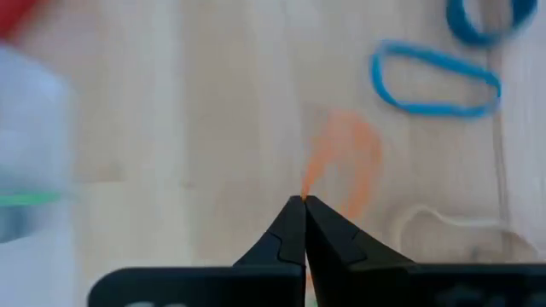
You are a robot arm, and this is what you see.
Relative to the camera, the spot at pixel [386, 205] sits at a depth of 0.171 m.
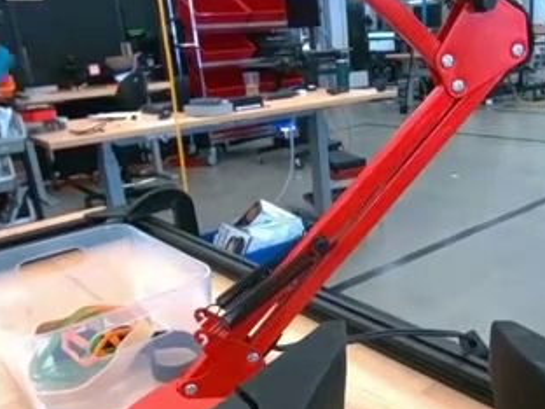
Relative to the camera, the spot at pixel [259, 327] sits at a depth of 0.306 m.
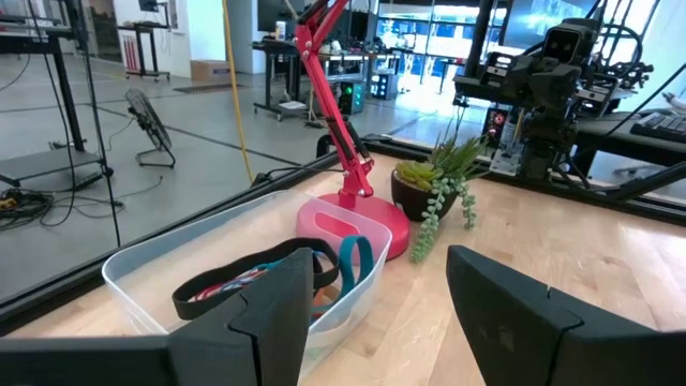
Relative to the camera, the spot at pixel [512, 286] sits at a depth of 0.074 m.
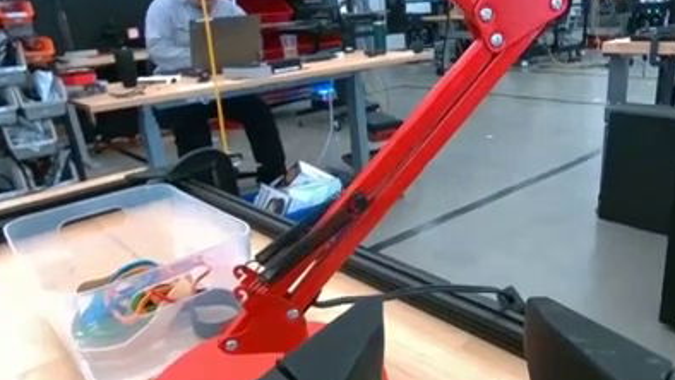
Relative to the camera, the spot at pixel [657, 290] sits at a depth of 1.866 m.
